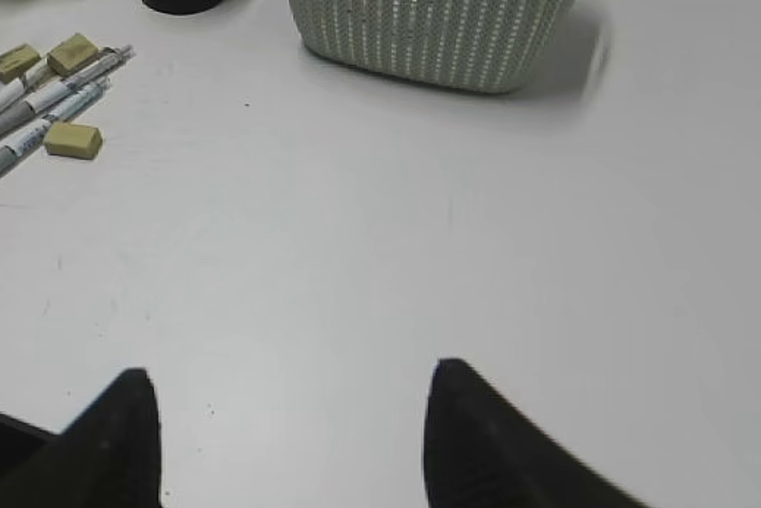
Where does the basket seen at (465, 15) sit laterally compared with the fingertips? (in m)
0.116 m to the right
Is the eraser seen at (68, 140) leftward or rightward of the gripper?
left
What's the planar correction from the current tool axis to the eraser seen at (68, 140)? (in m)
0.145 m to the left, 0.050 m down
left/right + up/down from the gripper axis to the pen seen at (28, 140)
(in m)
0.174 m to the left, 0.052 m down
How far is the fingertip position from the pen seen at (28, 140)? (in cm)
roughly 43.1 cm
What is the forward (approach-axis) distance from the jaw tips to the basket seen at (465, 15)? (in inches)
roughly 14.9 in
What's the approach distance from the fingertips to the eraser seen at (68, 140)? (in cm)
roughly 38.1 cm
